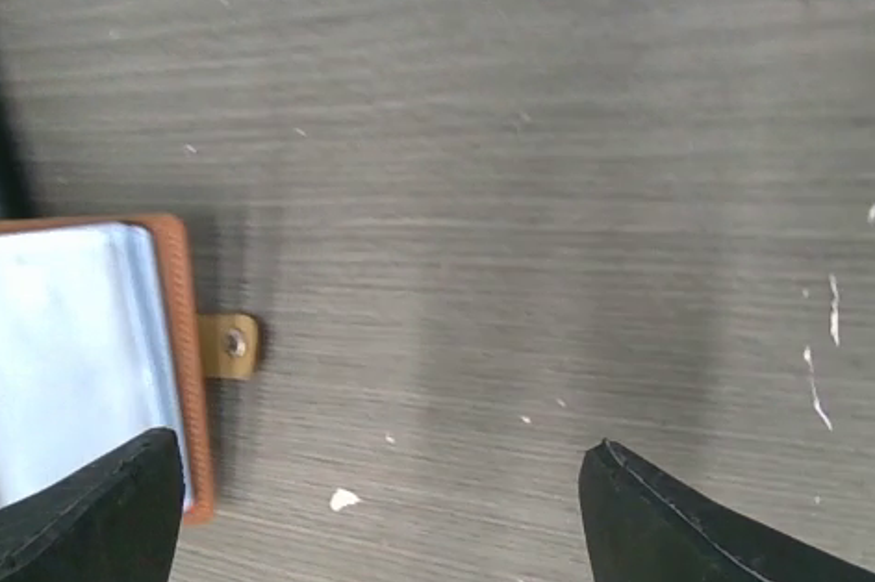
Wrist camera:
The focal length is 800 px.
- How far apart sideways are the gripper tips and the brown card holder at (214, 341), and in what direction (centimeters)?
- Left by 6.0 cm.
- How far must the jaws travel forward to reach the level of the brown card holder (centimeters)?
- 10.0 cm.
